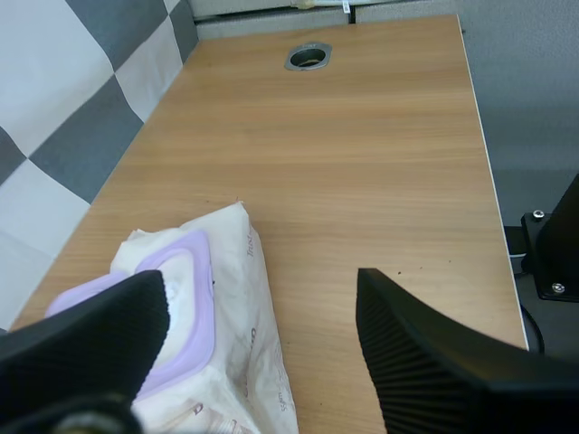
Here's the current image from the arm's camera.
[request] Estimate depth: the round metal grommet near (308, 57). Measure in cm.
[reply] About 55.8 cm.
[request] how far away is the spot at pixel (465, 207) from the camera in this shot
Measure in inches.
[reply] About 12.8 in.
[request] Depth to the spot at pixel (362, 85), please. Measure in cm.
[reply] About 47.4 cm.
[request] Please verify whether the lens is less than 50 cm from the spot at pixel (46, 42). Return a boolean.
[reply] True
